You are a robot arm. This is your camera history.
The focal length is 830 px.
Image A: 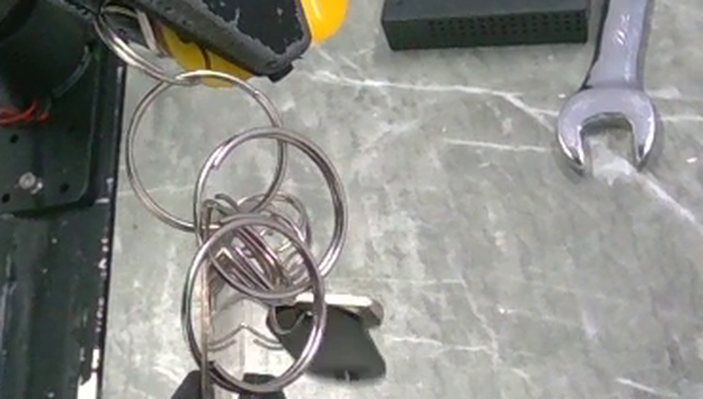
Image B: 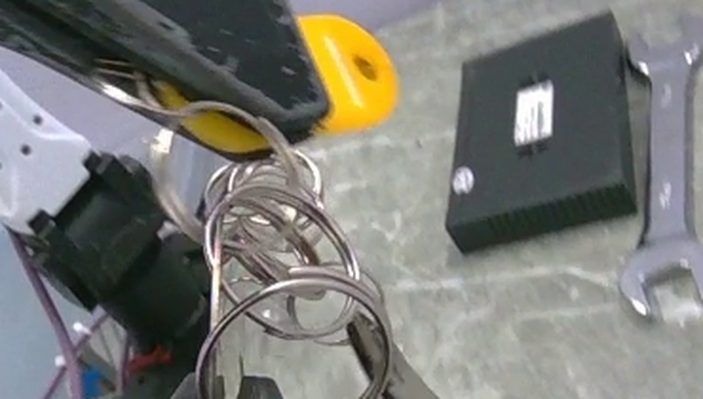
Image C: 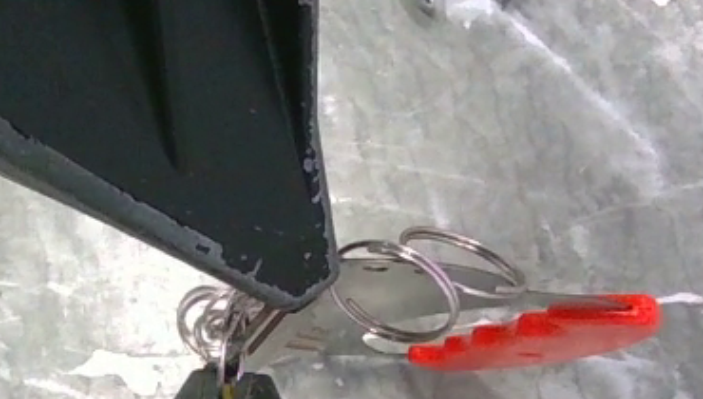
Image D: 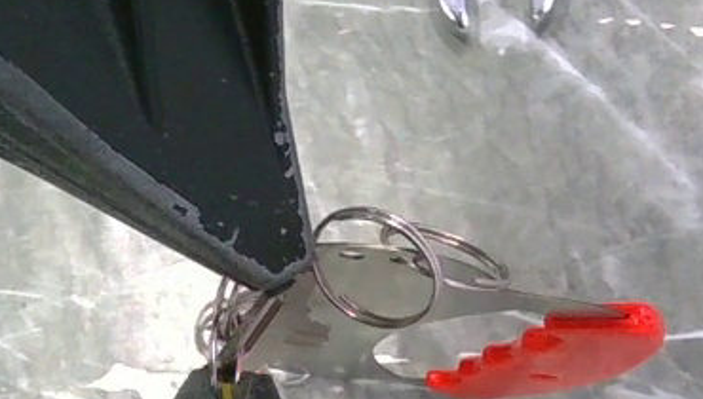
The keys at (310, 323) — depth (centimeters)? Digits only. 14.9
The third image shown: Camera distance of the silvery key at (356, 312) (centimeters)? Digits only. 14.5
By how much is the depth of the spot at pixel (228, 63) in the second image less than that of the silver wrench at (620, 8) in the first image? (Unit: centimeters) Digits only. 30.4
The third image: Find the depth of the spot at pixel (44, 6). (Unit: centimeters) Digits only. 9.3
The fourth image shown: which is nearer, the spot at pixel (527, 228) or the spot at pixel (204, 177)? spot at pixel (204, 177)
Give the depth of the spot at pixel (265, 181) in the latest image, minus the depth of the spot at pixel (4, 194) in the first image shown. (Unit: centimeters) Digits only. -34.9
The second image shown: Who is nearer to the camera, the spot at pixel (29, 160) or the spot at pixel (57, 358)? spot at pixel (29, 160)
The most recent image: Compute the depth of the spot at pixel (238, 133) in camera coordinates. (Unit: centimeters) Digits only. 12.2
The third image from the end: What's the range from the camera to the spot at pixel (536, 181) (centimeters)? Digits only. 47.4
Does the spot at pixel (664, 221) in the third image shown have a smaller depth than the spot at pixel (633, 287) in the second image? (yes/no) yes
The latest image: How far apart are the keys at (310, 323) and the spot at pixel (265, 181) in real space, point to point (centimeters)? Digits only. 3.5
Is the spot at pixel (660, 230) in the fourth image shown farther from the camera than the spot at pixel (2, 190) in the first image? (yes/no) no
